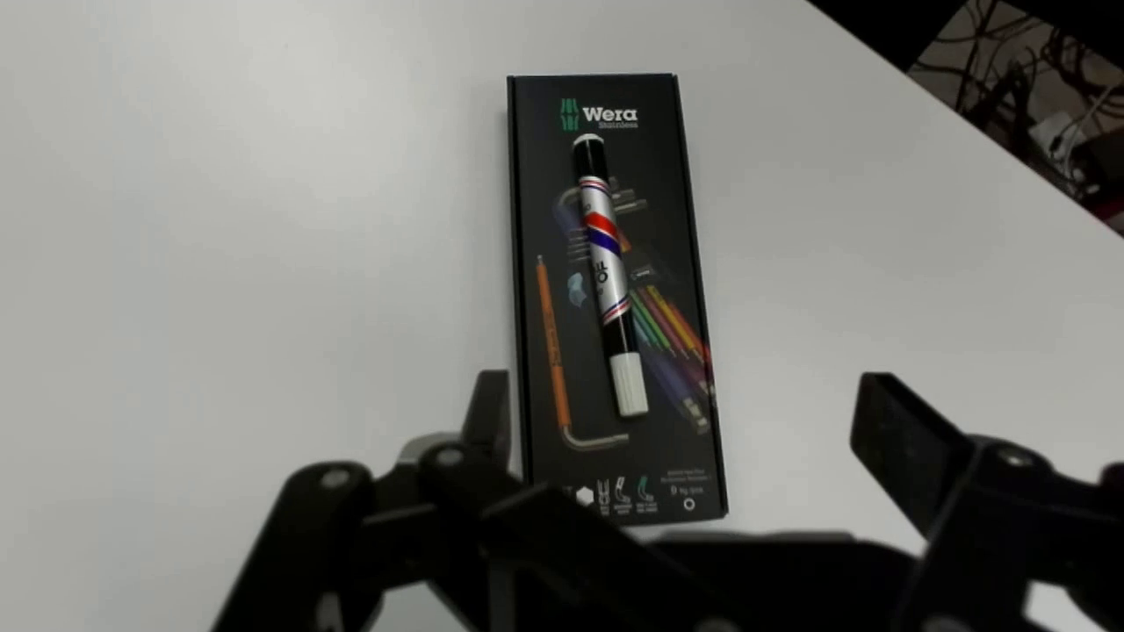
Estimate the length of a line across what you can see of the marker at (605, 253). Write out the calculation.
Real size ≈ 14.9 cm
Opposite edges: (586, 135), (632, 415)
Size in the image = sqrt((632 - 586)^2 + (415 - 135)^2) = 284 px
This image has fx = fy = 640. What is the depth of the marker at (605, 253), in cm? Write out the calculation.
Distance from the camera = focal length * real size / size in the image = 640 * 14.9 / 284 = 33.6 cm
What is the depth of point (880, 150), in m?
0.399
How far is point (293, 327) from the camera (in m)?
0.344
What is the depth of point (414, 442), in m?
0.306
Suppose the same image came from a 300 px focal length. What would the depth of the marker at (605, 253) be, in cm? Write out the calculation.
Distance from the camera = focal length * real size / size in the image = 300 * 14.9 / 284 = 15.7 cm
